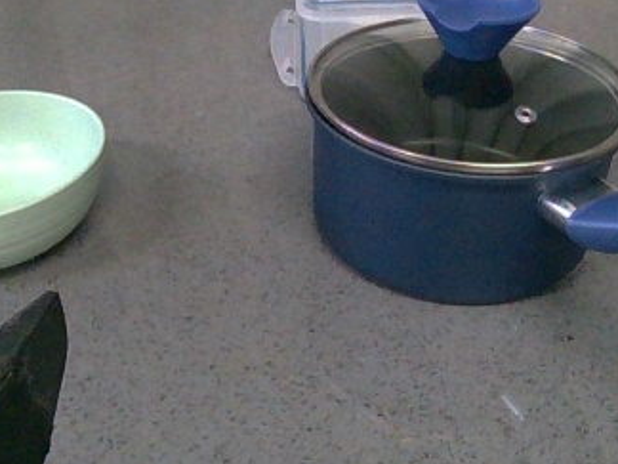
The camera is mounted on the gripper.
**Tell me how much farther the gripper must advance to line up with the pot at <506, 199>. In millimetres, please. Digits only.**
202

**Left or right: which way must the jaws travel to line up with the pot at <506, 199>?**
right

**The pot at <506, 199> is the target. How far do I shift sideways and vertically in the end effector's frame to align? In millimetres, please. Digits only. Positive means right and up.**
[81, -120]

